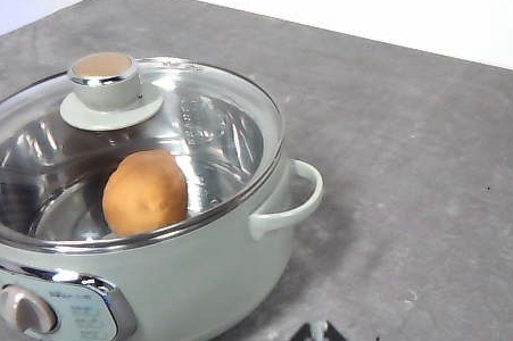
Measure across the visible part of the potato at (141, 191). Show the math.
Actual size ~ 6.6 cm
Endpoints: (101, 202), (185, 181)
Apparent size = sqrt((185 - 101)**2 + (202 - 181)**2) = 87 px
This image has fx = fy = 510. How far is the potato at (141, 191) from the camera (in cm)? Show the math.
Depth = focal length * actual size / apparent size = 510 * 6.6 / 87 = 38.7 cm
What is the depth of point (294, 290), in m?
0.457
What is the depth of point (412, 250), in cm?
49.2
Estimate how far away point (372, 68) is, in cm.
75.7
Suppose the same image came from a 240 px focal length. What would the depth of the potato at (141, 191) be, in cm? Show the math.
Depth = focal length * actual size / apparent size = 240 * 6.6 / 87 = 18.2 cm
